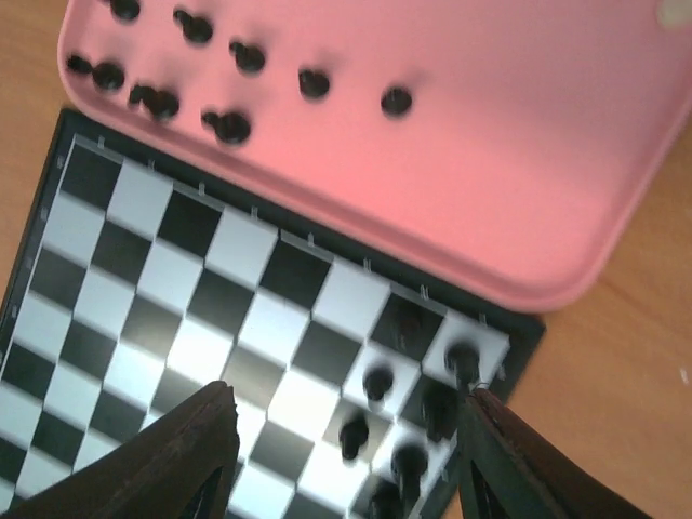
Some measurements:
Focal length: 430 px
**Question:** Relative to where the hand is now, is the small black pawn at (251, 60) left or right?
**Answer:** left

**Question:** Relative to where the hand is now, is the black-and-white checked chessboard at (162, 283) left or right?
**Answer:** left

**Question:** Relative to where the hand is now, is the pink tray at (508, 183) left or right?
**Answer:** right

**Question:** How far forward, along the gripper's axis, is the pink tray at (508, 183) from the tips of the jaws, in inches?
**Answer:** 5.5 in

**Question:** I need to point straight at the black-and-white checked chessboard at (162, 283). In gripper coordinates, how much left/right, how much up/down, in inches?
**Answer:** 4.1 in to the left, then 1.7 in down

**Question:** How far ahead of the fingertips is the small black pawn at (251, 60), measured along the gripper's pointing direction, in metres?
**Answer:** 0.167 m

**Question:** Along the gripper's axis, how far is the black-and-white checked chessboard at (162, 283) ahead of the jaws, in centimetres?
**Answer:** 13.1 cm

